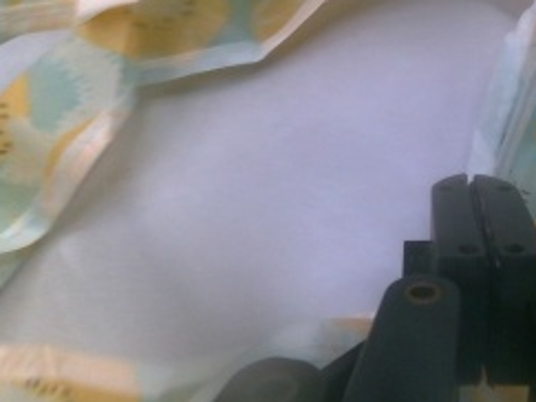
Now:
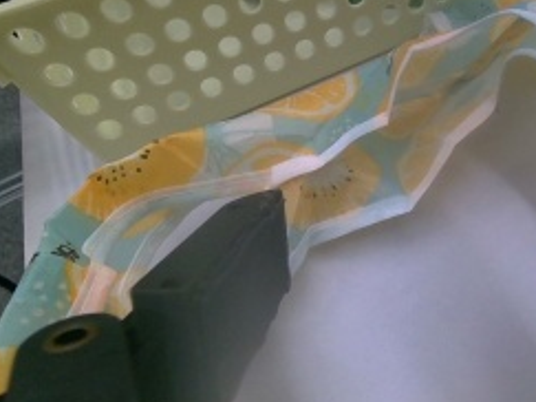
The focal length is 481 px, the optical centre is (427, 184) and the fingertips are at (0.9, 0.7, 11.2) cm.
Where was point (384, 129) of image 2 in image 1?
out of view
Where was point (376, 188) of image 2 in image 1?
[221, 30]
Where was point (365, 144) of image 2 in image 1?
out of view
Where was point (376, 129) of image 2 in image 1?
out of view
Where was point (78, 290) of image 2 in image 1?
out of view
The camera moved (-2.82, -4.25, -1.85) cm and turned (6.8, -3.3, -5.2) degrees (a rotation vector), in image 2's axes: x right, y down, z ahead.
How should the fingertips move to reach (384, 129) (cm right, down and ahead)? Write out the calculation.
Same point in image 1: out of view, so can't triangulate
Depth ≈ 18.8 cm
Right of the camera = (x - centre x) × depth / focal length = (384 - 427) × 18.8 / 481 = -1.7 cm
Down from the camera = (y - centre y) × depth / focal length = (129 - 184) × 18.8 / 481 = -2.1 cm
From the fingertips = (right, down, depth) - fingertips = (-1.7, -2.1, 18.8) - (0.9, 0.7, 11.2) = (-2.6, -2.8, 7.6) cm
Between the fingers? no
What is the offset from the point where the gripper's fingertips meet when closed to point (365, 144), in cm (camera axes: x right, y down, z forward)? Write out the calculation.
Same point in image 1: out of view, so can't triangulate
Depth ≈ 18.6 cm
Right of the camera = (x - centre x) × depth / focal length = (365 - 427) × 18.6 / 481 = -2.4 cm
Down from the camera = (y - centre y) × depth / focal length = (144 - 184) × 18.6 / 481 = -1.5 cm
From the fingertips = (right, down, depth) - fingertips = (-2.4, -1.5, 18.6) - (0.9, 0.7, 11.2) = (-3.3, -2.2, 7.4) cm
Between the fingers? no
